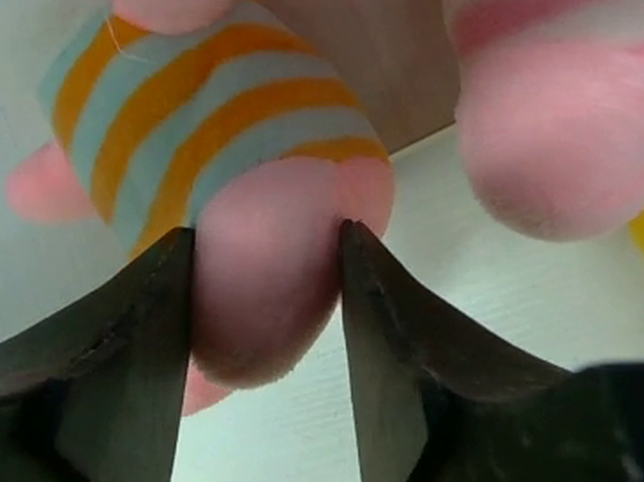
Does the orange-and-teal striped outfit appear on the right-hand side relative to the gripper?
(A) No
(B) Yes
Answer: A
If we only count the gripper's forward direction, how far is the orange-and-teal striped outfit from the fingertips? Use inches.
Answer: 0.7 inches.
